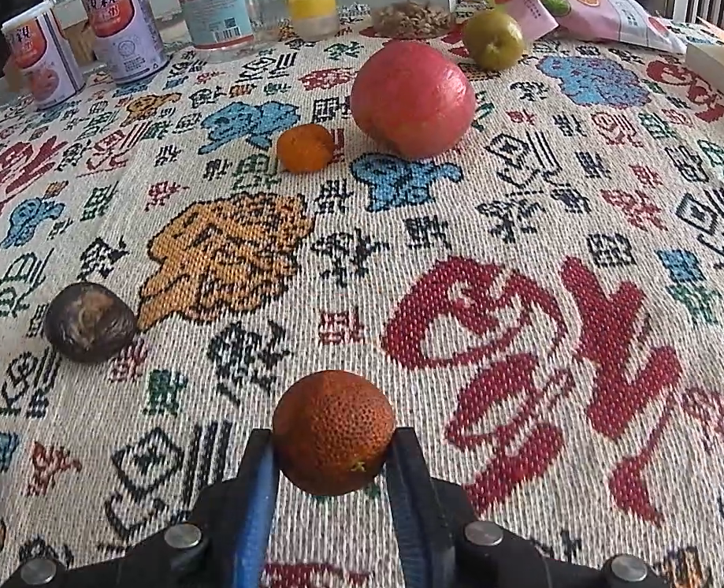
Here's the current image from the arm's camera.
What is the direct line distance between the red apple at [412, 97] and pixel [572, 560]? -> The distance of the red apple at [412, 97] from pixel [572, 560] is about 21.1 cm.
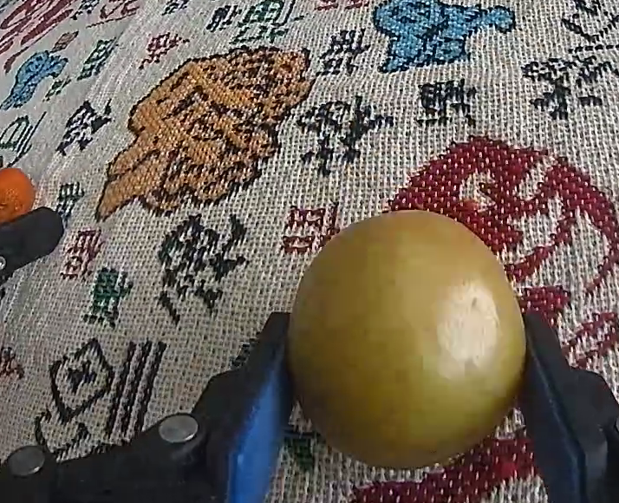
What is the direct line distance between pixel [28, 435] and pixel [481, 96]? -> The distance of pixel [28, 435] from pixel [481, 96] is about 19.4 cm.
